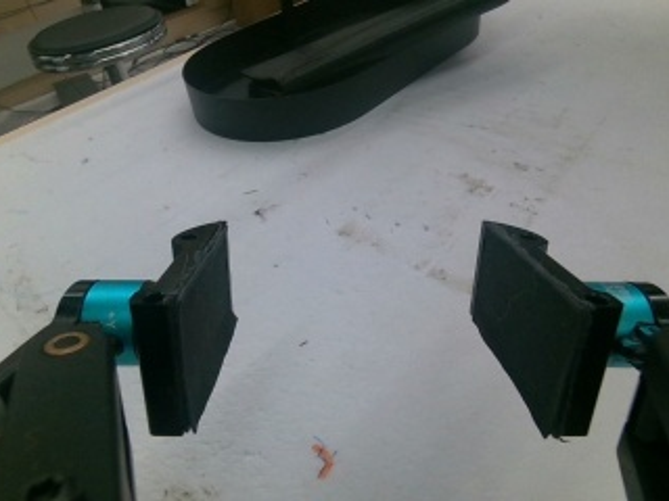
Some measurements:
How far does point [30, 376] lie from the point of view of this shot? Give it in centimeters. 6.0 cm
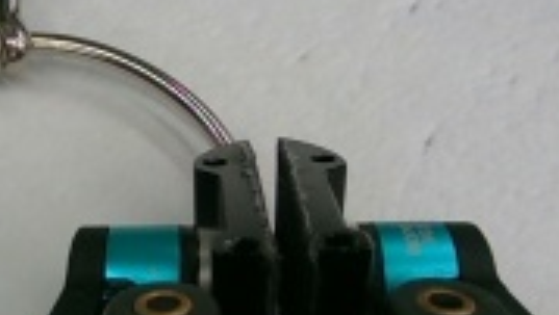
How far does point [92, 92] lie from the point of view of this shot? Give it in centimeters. 12.2 cm
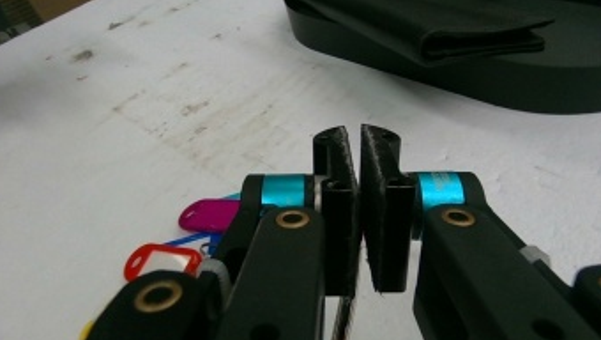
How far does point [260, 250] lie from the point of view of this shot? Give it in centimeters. 6.7 cm
